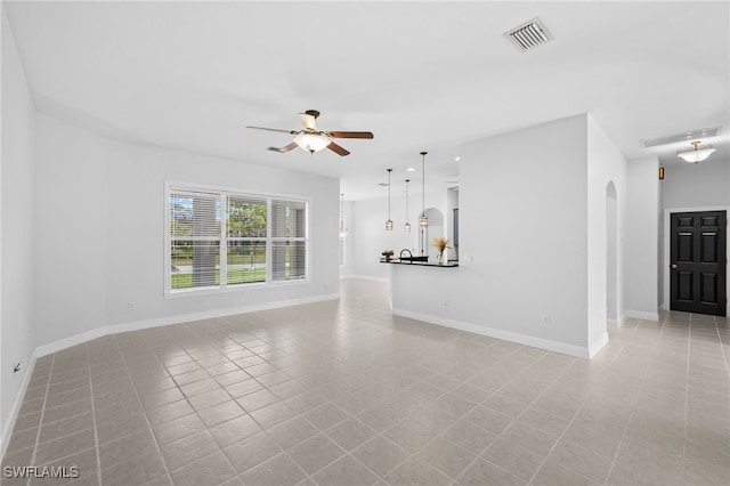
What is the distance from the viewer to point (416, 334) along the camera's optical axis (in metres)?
4.91

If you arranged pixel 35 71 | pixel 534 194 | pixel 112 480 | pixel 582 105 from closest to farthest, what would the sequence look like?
pixel 112 480 → pixel 35 71 → pixel 582 105 → pixel 534 194

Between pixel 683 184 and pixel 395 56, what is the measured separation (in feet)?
22.9

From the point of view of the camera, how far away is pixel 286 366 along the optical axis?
3.67 metres

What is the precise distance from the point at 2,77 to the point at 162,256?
11.5 ft

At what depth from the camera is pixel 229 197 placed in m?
6.28

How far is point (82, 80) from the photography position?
3.16 m

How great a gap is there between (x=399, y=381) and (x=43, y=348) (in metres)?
4.27

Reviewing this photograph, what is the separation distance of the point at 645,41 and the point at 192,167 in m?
6.02

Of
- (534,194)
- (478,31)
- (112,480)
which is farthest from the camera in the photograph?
(534,194)

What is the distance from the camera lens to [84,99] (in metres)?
3.59

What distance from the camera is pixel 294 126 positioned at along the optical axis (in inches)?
169

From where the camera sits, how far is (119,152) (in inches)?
197

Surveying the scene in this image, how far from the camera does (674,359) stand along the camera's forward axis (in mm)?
3883

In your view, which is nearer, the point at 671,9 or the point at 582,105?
the point at 671,9

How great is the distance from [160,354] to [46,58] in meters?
3.17

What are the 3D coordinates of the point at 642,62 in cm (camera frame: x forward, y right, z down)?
(278, 231, -151)

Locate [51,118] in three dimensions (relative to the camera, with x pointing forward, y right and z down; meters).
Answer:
(4.14, -3.88, -1.55)

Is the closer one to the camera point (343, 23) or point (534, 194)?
point (343, 23)

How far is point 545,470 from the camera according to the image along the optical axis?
2010 millimetres

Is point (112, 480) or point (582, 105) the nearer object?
point (112, 480)

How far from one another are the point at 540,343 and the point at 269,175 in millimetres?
5549

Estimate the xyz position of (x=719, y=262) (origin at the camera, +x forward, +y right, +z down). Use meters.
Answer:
(6.08, 6.45, 0.36)
